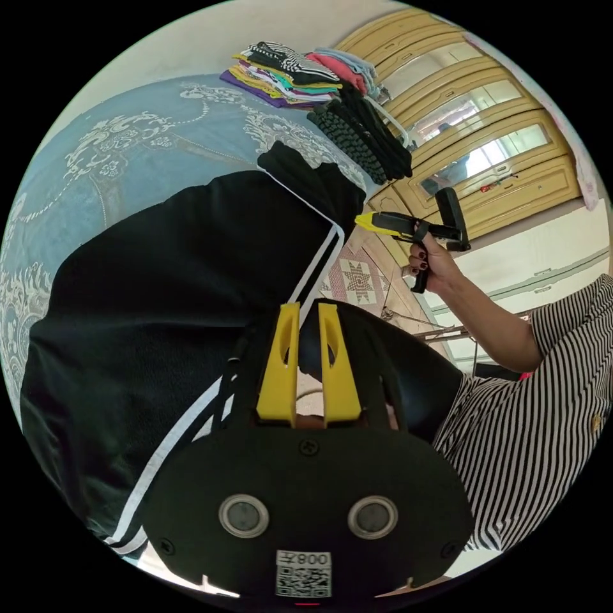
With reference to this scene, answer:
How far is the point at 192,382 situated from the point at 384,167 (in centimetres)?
71.5

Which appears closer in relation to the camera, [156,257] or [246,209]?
[156,257]

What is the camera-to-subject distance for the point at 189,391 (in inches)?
5.26

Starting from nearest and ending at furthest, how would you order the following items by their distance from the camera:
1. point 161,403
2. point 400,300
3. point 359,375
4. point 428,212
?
point 359,375 < point 161,403 < point 428,212 < point 400,300

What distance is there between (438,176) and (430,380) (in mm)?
1317

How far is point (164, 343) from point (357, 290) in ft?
3.433

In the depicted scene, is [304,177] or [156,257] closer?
[156,257]

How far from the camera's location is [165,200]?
0.145 metres

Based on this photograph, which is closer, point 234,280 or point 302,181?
point 234,280

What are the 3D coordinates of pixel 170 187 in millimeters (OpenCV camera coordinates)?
(-182, -164, 158)

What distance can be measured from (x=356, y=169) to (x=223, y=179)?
44.8 cm

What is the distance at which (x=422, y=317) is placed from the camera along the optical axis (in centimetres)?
163.4

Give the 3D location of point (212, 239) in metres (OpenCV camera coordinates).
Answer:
(-0.105, -0.079, 0.170)

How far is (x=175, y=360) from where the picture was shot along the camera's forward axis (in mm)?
133

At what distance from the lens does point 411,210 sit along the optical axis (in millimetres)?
1072

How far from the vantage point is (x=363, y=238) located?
1273mm

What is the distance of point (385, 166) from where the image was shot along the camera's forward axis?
44.1 centimetres

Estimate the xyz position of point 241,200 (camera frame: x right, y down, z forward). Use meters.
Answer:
(-0.086, -0.142, 0.195)

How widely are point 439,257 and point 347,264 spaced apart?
0.882 meters

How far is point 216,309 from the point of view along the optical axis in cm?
16.2

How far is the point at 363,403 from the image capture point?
0.212 ft

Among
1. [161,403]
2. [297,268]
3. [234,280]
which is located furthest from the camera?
[297,268]

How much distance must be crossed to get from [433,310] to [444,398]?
1.780 metres
